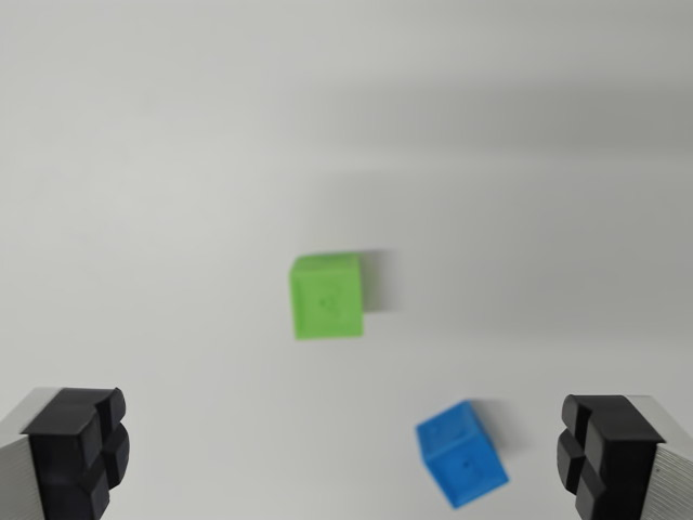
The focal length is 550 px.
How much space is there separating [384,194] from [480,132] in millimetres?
90

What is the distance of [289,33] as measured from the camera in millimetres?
422

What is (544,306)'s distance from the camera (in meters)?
0.472

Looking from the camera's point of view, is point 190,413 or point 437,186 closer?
point 437,186

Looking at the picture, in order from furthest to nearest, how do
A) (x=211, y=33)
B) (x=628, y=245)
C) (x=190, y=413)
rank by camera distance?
(x=190, y=413), (x=628, y=245), (x=211, y=33)

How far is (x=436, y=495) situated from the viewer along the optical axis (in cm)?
51.6

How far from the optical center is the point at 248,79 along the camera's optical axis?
430mm

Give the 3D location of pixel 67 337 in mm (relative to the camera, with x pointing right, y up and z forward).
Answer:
(-251, -66, 483)

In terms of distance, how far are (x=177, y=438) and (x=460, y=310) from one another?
28.2 centimetres

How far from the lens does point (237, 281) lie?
469 millimetres

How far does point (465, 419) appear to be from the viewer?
1.530 ft

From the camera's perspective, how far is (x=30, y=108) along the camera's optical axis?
0.437 meters

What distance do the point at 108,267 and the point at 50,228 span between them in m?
0.056

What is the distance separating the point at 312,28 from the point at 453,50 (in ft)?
0.358

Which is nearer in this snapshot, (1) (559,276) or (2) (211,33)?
(2) (211,33)

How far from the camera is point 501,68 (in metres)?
0.426

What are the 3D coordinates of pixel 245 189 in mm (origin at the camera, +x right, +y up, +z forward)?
(-90, 60, 451)

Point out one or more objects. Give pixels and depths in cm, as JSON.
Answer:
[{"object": "green cube", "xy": [327, 295], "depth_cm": 42.1}, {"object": "blue cube", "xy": [461, 454], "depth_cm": 44.7}, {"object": "white counter", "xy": [164, 163], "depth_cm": 44.6}]
